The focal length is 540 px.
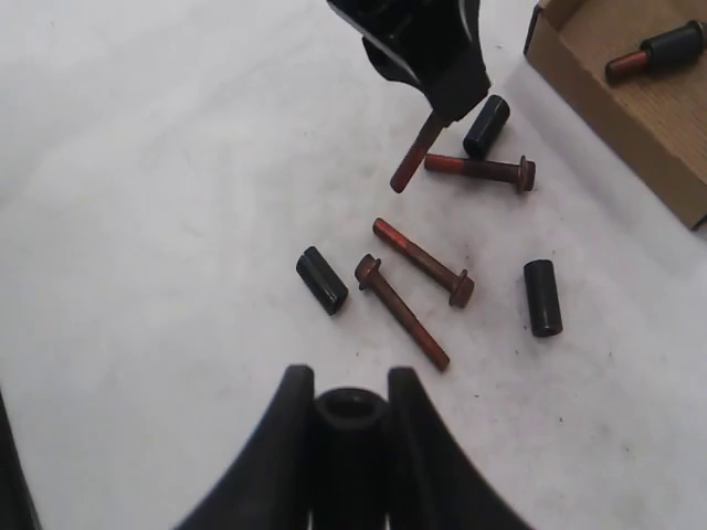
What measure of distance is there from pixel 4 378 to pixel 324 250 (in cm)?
20.2

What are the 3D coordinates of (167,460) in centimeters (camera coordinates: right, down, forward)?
(-10.6, 12.0, 29.8)

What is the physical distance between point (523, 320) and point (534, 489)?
82 mm

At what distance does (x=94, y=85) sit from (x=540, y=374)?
1.116 ft

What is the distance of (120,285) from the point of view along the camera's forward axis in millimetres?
334

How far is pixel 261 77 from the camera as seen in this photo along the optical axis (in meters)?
0.36

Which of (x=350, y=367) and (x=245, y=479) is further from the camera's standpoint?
(x=350, y=367)

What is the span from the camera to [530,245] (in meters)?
0.30

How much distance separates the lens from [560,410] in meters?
0.28

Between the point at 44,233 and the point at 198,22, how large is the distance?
176 mm

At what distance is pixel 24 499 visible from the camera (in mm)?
289

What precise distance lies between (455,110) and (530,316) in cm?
13.2

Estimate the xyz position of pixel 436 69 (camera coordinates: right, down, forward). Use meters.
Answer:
(0.026, -0.059, 0.189)

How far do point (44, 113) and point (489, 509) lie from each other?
40.0 cm

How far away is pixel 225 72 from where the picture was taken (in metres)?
0.37

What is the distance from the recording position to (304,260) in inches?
12.14

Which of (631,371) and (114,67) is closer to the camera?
(631,371)

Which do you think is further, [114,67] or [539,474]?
[114,67]

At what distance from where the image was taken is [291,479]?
83mm

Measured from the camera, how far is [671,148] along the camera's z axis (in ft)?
0.93

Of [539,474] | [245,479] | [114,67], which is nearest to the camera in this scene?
[245,479]

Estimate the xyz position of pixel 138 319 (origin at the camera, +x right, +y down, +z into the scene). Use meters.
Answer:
(-0.132, 0.047, 0.325)

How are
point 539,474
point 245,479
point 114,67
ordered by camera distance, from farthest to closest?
point 114,67
point 539,474
point 245,479
